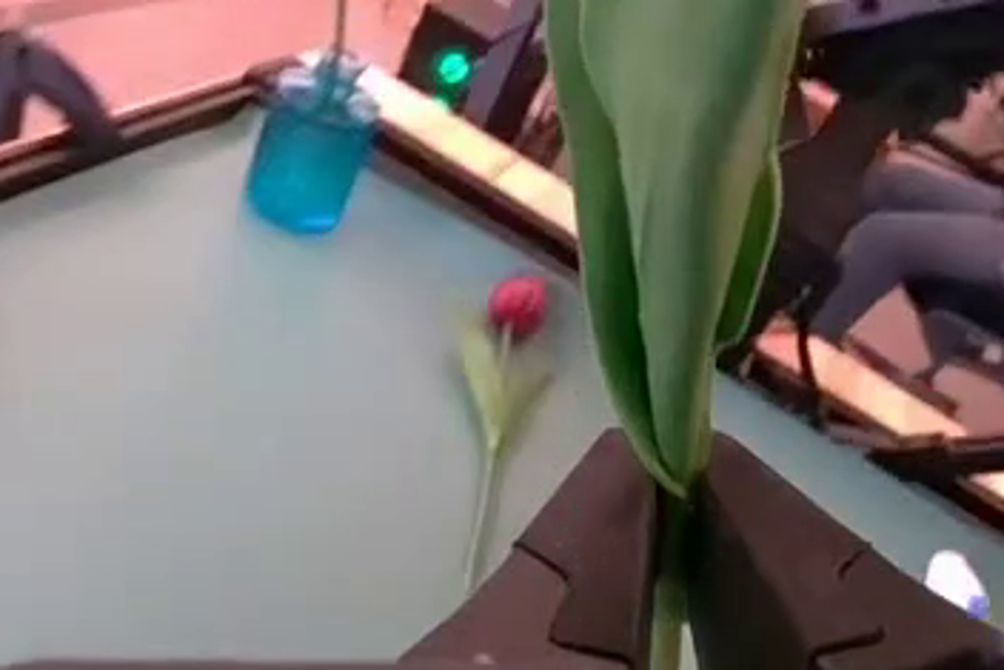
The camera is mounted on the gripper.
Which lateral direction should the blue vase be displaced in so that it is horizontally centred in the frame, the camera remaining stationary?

right

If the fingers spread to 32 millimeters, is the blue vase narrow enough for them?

No.

